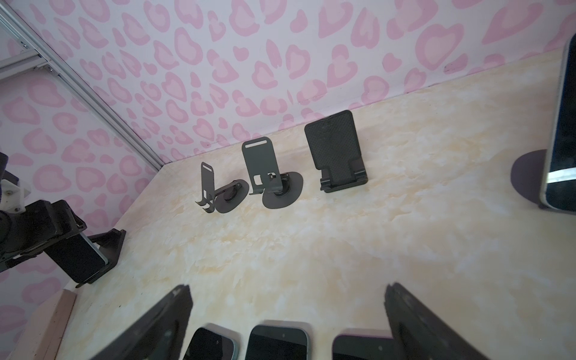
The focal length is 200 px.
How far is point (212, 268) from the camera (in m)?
0.325
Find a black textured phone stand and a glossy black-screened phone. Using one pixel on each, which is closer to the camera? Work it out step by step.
Black textured phone stand: pixel (331, 134), depth ≈ 28.7 cm
Glossy black-screened phone: pixel (211, 345), depth ≈ 23.7 cm
Comparison: 23.7 < 28.7
Closer: glossy black-screened phone
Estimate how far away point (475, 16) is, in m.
0.340
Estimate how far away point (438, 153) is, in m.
0.288
